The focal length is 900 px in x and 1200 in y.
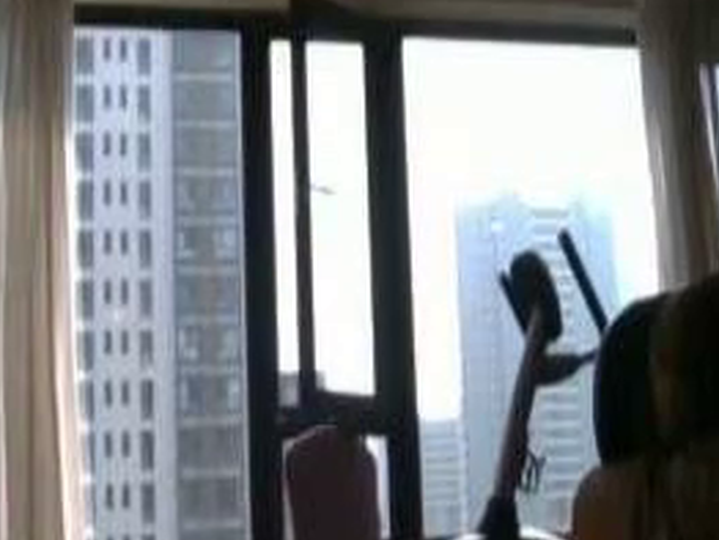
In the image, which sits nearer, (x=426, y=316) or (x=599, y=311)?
(x=599, y=311)

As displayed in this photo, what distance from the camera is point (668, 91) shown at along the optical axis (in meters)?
4.216

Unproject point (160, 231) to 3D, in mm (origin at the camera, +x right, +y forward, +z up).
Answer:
(-860, 3836, 120)

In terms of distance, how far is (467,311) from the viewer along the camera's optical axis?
405.7cm

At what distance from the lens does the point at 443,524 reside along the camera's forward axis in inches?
150.77

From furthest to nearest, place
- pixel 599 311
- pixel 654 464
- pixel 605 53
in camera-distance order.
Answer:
1. pixel 605 53
2. pixel 599 311
3. pixel 654 464

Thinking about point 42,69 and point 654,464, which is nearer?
point 654,464

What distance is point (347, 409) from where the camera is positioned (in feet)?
12.549

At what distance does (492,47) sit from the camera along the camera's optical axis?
14.205ft

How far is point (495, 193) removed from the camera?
4192 millimetres

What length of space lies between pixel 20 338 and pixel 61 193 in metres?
0.465

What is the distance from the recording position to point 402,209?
406.4 centimetres

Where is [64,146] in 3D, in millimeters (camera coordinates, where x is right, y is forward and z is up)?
(-1185, 3564, 368)

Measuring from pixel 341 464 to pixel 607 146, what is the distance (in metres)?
1.766

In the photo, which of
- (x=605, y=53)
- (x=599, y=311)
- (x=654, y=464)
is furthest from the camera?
(x=605, y=53)

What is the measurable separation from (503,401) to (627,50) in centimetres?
147.5

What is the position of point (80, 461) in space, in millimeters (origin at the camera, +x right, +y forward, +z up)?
(-1080, 3371, -557)

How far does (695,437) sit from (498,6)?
2.766m

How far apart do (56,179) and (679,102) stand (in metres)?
2.748

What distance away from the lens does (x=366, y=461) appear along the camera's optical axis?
144.44 inches

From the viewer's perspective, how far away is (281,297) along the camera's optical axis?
3909mm

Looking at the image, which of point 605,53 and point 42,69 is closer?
point 42,69

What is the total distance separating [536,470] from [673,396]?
123.9 centimetres
